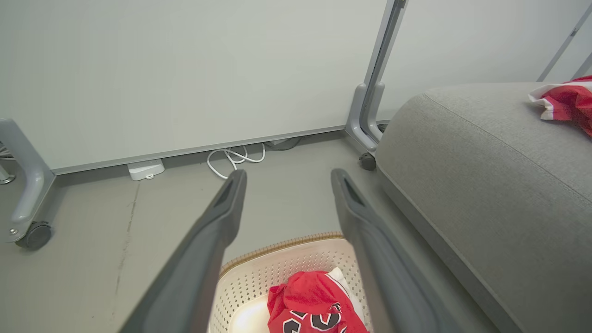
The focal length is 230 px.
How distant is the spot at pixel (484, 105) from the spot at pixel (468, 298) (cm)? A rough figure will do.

Approximately 42 centimeters

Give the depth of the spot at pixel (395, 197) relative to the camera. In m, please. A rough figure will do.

Approximately 0.60 meters

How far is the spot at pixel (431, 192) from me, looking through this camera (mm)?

Approximately 477 millimeters

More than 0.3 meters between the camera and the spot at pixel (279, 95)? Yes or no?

Yes

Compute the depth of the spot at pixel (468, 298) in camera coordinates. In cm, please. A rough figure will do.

Approximately 48 centimeters

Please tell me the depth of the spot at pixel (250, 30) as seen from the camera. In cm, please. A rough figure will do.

Approximately 54 centimeters

